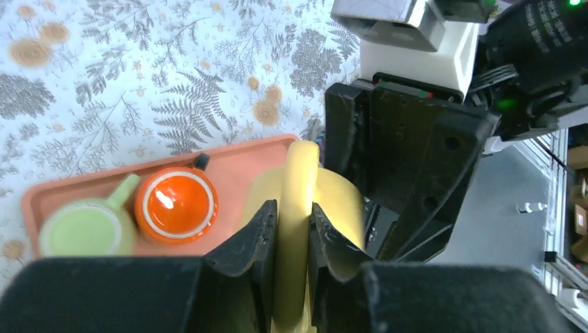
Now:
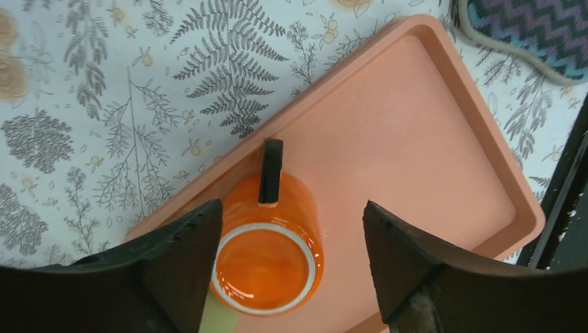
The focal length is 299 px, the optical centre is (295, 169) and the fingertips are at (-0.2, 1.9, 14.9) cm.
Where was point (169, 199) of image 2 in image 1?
[96, 175]
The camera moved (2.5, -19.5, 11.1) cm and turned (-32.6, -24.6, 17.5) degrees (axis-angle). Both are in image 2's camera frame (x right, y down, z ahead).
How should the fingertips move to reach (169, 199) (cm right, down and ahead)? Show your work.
Match in image 1: (96, 175)
Lens distortion: small
Corrected for the turn = (96, 175) rotated by (32.6, 24.6, -17.5) degrees = (222, 43)
Disparity in y = 43 - 199 = -156 px
Pixels from centre = 43 - 169 = -126 px
Depth = (focal length × move down - pixels from centre × move ahead) / disparity = (299 × (-19.5) - (-126) × 11.1) / (-156) = (-5830.5 - (-1398.6)) / (-156) = -4431.9 / (-156) = 28.4 cm
Right of the camera = (x - centre x) × depth / focal length = (169 - 295) × 28.4 / 299 = -12.0 cm
Down from the camera = (y - centre y) × depth / focal length = (199 - 169) × 28.4 / 299 = 2.8 cm
Offset = (right, down, depth) - fingertips = (-12.0, 2.8, 28.4) - (-0.2, 1.9, 14.9) = (-11.8, 0.9, 13.5) cm
Between the fingers? no
